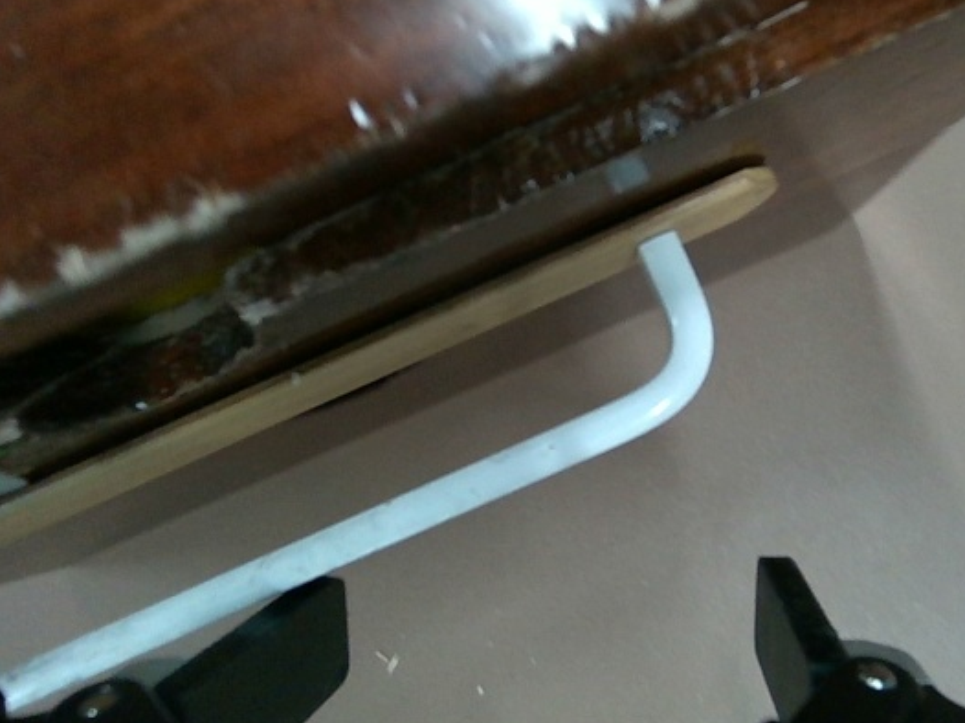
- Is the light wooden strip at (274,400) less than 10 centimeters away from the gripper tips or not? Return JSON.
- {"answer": true}
